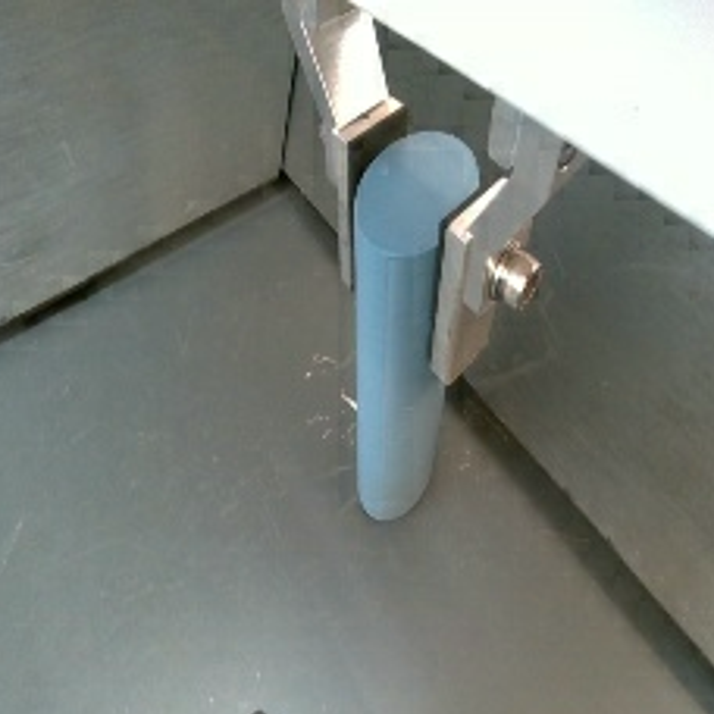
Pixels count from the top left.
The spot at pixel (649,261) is 2.3 inches above the table.
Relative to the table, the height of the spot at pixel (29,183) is 1.5 inches.
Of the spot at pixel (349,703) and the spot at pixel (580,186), the spot at pixel (349,703) is lower.
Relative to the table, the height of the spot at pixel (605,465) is 0.9 inches.
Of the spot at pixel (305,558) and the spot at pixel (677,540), the spot at pixel (305,558) is lower.
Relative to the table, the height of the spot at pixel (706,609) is 0.7 inches.
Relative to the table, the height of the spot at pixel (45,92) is 2.3 inches.
